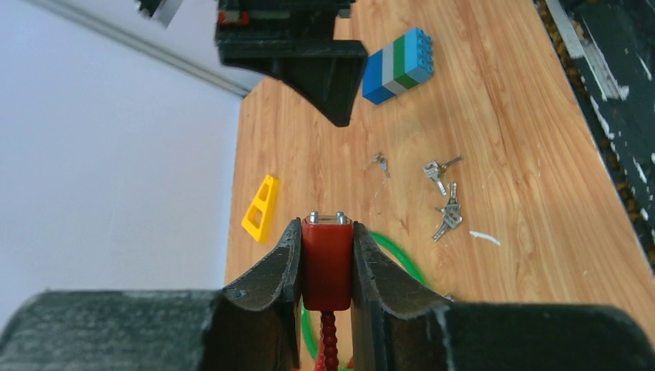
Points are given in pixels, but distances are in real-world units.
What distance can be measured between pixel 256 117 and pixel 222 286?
0.41 meters

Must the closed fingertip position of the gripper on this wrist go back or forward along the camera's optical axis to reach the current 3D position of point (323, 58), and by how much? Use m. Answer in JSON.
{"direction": "forward", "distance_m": 0.084}

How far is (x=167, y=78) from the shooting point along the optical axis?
2.767 feet

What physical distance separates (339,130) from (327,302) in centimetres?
46.3

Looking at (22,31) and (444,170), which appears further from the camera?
(22,31)

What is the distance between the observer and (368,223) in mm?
452

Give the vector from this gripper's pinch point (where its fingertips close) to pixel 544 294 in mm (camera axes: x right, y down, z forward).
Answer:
(179, 71, 129)

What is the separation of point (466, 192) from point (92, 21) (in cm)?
87.5

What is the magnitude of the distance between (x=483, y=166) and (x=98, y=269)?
67.7 cm

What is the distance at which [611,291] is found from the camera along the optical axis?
24.7 centimetres

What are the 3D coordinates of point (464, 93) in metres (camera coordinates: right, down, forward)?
(0.153, -0.111, 0.388)

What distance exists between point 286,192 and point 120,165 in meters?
0.37

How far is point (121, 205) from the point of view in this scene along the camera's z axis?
0.68 metres

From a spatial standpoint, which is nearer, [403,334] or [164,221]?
[403,334]

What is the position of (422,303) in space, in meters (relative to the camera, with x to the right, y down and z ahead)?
(0.018, 0.024, 0.069)

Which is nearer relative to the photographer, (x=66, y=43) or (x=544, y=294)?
(x=544, y=294)

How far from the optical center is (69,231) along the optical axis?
60.8cm

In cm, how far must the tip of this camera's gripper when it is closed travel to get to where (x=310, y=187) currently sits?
43.3

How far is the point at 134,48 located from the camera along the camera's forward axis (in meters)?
0.81

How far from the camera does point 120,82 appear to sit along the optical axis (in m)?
0.76

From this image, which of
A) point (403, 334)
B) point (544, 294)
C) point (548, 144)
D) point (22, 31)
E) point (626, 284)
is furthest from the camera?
point (22, 31)

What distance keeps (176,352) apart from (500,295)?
330mm

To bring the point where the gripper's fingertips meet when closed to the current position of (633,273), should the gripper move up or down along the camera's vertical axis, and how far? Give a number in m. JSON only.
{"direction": "down", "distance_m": 0.044}

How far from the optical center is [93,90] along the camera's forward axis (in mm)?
714

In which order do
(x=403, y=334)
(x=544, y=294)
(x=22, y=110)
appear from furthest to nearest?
(x=22, y=110)
(x=544, y=294)
(x=403, y=334)

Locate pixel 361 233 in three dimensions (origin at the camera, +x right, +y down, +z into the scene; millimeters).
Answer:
(10, 17, 126)

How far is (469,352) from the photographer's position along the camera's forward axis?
3.5 centimetres
